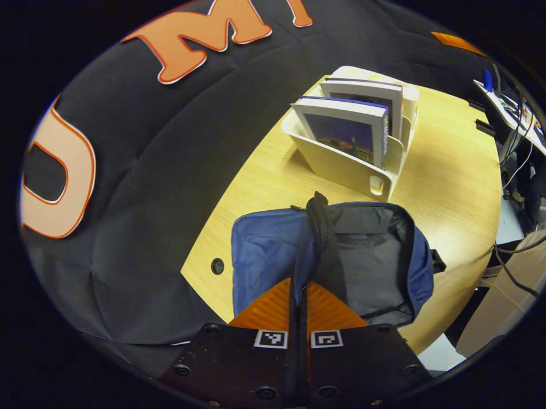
Need depth of the spot at (375, 309) from the camera. (Unit: millimetres) Return JSON.
Answer:
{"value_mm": 246}
What is the distance between the camera and the white bookshelf at (338, 165) (millimetres)? Return JSON.
Answer:
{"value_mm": 343}
Range to the blue schoolbag at (264, 255) (millimetres)? Return JSON.
Answer:
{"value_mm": 362}
Between the white bookshelf at (338, 165) and the blue schoolbag at (264, 255), how far is it (millimetres)? Return JSON.
Answer:
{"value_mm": 261}
Does the spot at (419, 133) or the spot at (420, 284) sit farther from the camera? Return JSON.
Answer:
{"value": "spot at (419, 133)"}
Quick one: depth of the spot at (365, 211) (millimetres)? Return JSON.
Answer:
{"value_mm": 329}
what depth is the spot at (381, 245) at
(Unit: millimetres) Return JSON.
Answer:
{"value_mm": 305}
